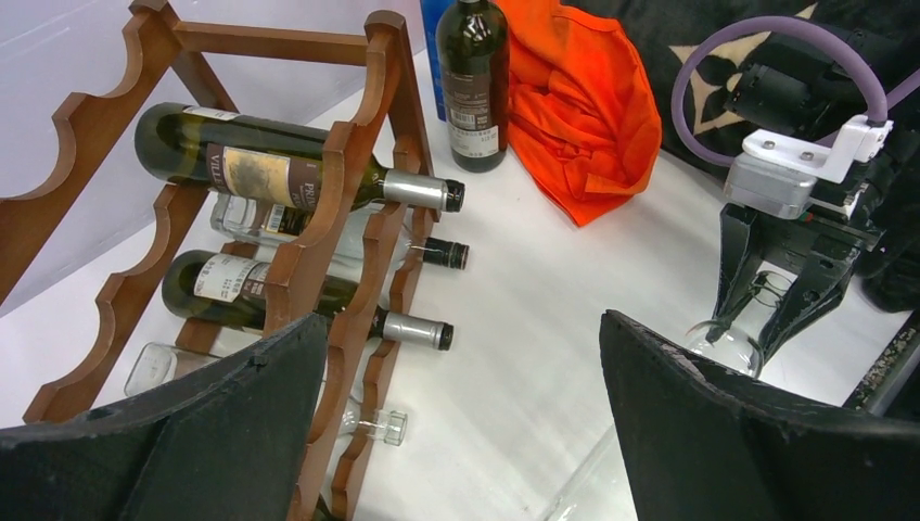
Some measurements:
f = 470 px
From the camera's point of view, which way should the gripper move to reach the wine bottle @ column 212, row 281, right or left? -> left
Someone sharing the camera's viewpoint is told to glance toward the wine rack @ column 167, row 42. With 12 o'clock straight ahead, should they glance nearer 3 o'clock or 9 o'clock? -> 9 o'clock
Gust hitting the wine rack @ column 167, row 42 on its outward-facing side: would it move right or left in the photo? -> right
